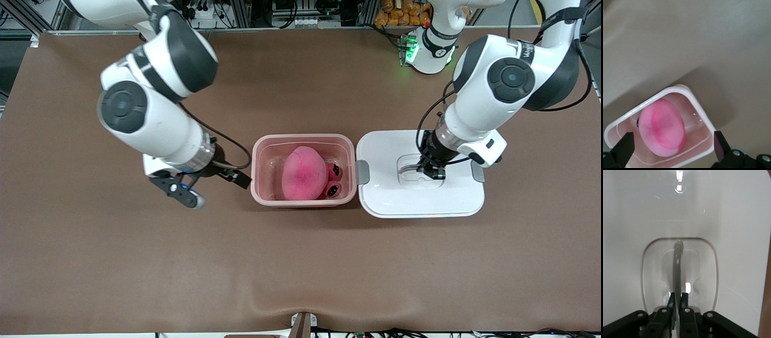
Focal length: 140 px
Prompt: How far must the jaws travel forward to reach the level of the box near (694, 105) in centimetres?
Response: About 20.0 cm, forward only.

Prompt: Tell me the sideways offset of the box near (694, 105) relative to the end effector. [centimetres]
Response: 4.3 cm to the right or so.

